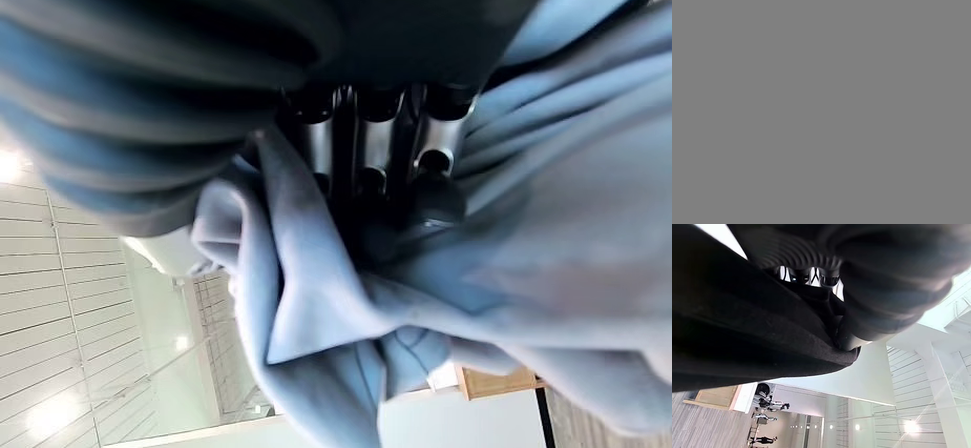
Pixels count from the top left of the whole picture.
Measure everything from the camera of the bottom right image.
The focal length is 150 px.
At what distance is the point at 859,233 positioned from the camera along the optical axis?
2.97 inches

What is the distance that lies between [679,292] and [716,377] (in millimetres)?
95

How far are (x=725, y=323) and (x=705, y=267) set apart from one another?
0.108ft

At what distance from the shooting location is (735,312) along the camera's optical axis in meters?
0.092

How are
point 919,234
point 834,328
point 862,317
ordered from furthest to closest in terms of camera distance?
point 834,328 > point 862,317 > point 919,234

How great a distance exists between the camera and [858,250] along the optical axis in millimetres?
78

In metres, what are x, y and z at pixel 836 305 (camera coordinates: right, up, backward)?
(0.013, 0.042, -0.157)

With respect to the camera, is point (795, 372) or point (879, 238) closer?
point (879, 238)

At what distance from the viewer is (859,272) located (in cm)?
8.4

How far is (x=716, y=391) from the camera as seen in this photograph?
1.410 meters

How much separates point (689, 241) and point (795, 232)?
0.196 feet

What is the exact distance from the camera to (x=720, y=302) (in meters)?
0.087

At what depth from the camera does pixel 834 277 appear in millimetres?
177

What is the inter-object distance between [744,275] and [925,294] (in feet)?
0.352

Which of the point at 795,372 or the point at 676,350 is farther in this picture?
the point at 795,372

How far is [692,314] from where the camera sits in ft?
0.272

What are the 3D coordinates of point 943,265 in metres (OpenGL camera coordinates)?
(0.058, 0.039, -0.071)
